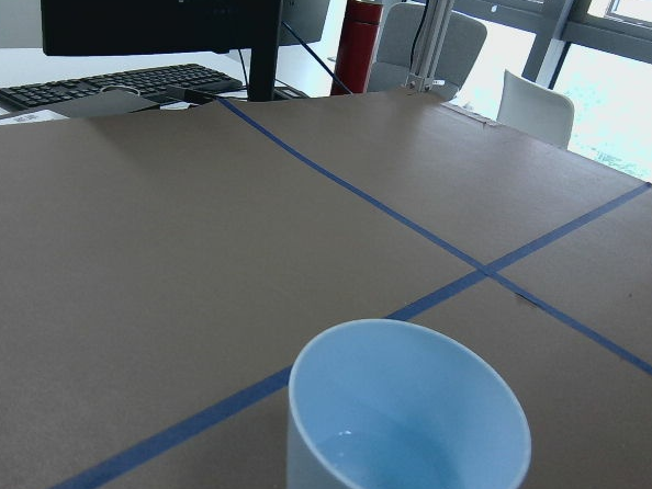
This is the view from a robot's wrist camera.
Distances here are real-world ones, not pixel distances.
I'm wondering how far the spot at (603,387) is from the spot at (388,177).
About 29.1 cm.
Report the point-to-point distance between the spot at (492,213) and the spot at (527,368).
About 22.1 cm.
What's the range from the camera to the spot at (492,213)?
About 50.2 cm.
